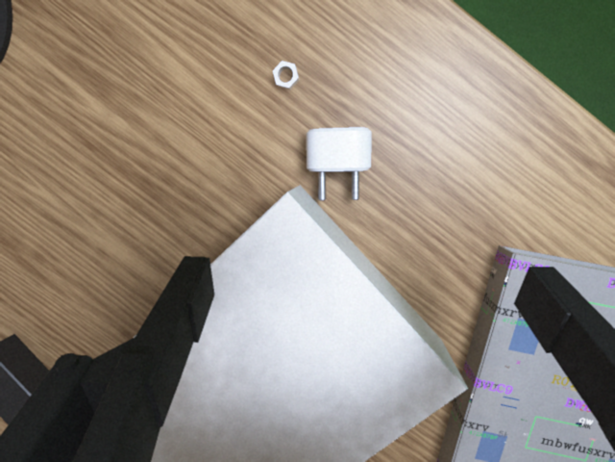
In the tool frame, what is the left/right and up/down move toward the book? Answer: It needs 4 inches right and 4 inches down.
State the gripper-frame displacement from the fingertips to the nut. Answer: It's 2 inches left, 2 inches up and 5 inches forward.
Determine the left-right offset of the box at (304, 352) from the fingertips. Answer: For the box at (304, 352): 1 inch left.
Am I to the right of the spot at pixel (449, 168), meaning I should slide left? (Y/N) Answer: N
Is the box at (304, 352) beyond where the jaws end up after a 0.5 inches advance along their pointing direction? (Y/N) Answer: Y
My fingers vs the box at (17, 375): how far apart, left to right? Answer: Best guess: 8 inches left.
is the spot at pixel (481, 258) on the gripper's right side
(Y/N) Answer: Y
